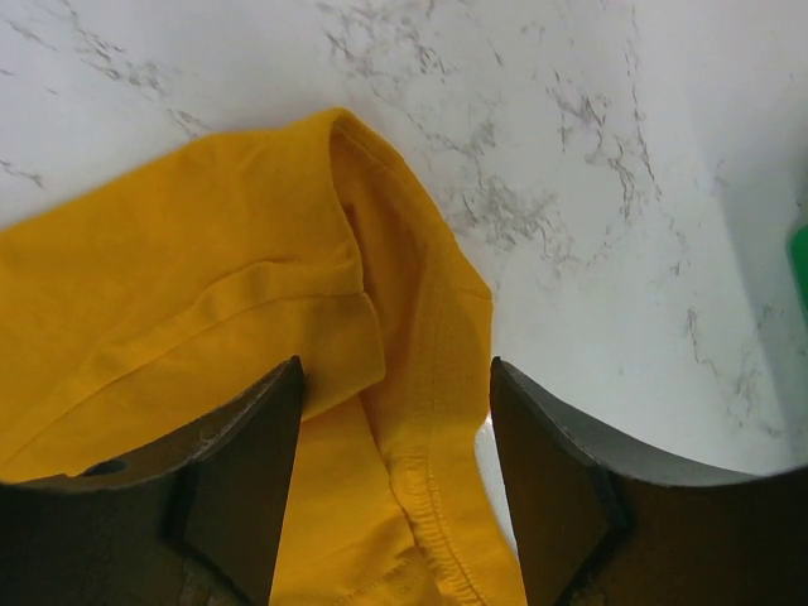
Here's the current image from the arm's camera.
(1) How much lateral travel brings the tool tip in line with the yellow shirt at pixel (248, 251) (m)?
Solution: left 0.047 m
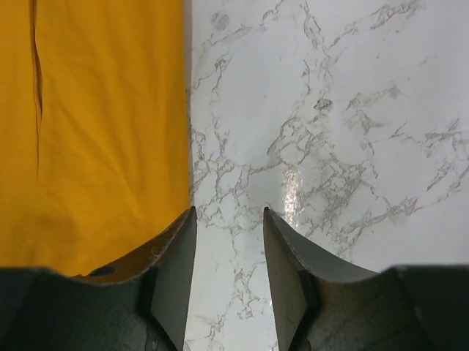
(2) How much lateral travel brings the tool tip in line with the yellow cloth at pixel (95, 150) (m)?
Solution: left 0.102 m
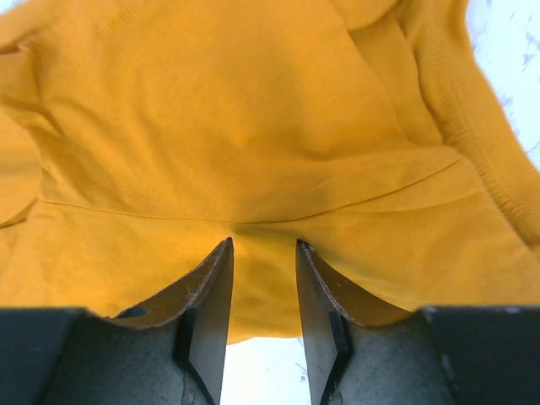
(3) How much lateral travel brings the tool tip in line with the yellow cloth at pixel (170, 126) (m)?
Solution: left 0.048 m
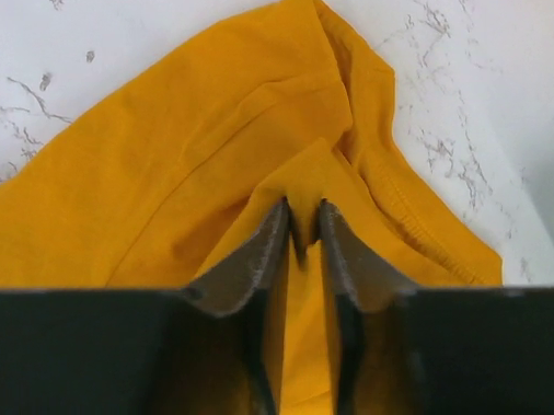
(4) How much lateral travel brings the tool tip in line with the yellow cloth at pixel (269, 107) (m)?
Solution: left 0.019 m
